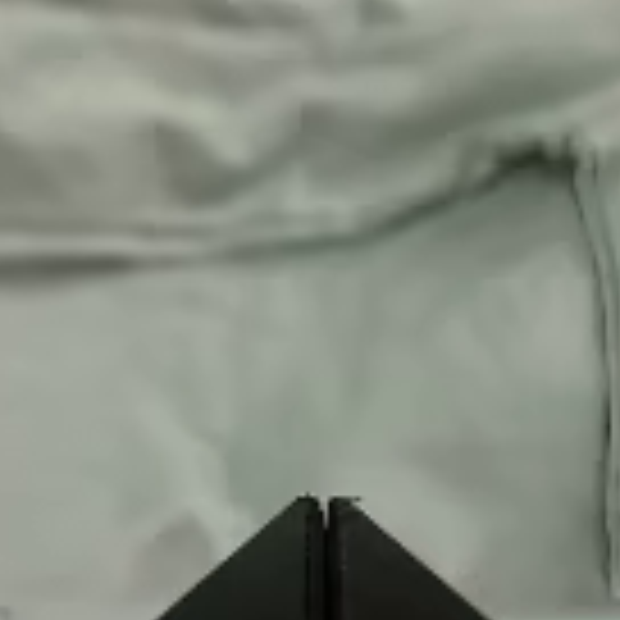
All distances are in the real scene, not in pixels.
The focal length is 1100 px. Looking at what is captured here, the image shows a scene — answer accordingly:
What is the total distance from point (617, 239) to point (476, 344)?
93 mm

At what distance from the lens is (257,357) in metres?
0.30

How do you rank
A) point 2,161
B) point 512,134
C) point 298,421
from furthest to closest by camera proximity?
point 512,134 → point 298,421 → point 2,161

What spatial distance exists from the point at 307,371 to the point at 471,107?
0.11 m

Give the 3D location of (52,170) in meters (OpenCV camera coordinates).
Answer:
(-0.059, -0.032, 0.256)

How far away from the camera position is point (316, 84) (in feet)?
1.02

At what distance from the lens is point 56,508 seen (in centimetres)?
25.4

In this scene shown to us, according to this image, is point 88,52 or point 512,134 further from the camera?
point 512,134

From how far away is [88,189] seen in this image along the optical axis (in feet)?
0.86

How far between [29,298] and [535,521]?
217 millimetres

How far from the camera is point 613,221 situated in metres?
0.42

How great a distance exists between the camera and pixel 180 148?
279mm

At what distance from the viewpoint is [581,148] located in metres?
0.41

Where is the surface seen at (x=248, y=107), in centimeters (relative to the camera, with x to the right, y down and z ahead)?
(-1.6, -5.4, 29.6)

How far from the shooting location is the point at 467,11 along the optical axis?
1.173 ft

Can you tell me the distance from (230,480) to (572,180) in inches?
7.55

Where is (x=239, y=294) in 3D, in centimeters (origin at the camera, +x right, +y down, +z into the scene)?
(-1.9, -0.4, 29.4)

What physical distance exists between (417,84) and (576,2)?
9.7 cm

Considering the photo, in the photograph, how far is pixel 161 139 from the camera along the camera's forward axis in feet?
0.90

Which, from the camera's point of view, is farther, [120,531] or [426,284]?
[426,284]

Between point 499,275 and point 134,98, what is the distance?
0.508ft

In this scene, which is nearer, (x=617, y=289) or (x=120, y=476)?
(x=120, y=476)

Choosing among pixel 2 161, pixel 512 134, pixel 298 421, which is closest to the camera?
pixel 2 161
